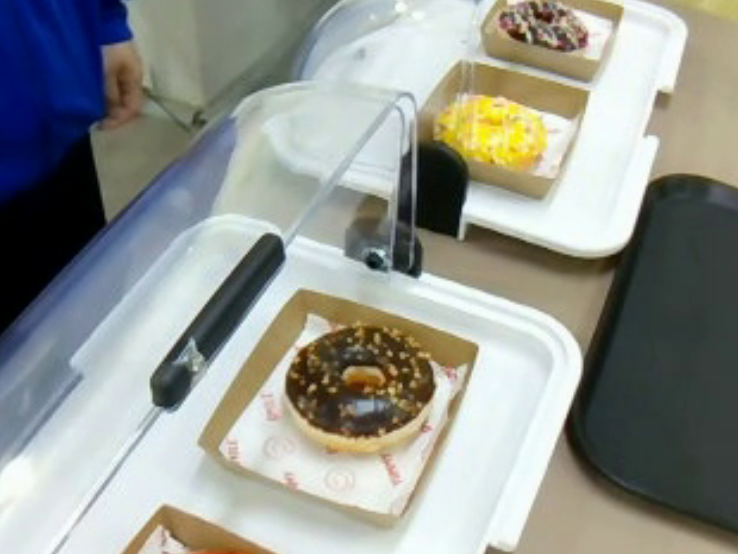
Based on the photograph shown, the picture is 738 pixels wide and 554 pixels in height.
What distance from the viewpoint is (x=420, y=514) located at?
1.611 ft

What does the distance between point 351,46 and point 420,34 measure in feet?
0.217

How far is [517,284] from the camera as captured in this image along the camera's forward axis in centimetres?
63.7

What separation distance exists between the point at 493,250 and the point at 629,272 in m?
0.108

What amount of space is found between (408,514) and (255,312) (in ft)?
0.622

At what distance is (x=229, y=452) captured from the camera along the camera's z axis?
1.683 ft

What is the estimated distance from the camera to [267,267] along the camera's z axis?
357mm

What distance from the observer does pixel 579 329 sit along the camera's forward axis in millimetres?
610

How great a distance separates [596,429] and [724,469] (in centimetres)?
9.2

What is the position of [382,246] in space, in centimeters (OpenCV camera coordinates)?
(0.9, -2.1, 57.8)

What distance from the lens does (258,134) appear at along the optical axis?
487 millimetres

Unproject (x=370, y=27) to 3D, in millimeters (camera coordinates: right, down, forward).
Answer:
(4, -205, 689)

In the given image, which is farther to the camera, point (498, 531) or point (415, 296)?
point (415, 296)

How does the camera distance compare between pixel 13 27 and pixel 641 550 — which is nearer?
pixel 641 550

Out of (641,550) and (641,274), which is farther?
(641,274)

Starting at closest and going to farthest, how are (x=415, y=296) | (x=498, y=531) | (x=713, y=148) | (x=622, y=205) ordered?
(x=498, y=531) → (x=415, y=296) → (x=622, y=205) → (x=713, y=148)

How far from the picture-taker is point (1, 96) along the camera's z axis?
70.4 cm

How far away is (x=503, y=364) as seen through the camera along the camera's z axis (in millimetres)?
574

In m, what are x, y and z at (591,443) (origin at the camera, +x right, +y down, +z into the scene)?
(0.144, 0.104, 0.533)

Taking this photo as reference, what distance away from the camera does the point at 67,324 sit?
0.362m

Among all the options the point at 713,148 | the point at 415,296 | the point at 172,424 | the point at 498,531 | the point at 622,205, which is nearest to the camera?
the point at 498,531

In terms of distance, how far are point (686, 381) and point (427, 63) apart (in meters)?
0.287

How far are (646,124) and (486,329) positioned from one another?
346 mm
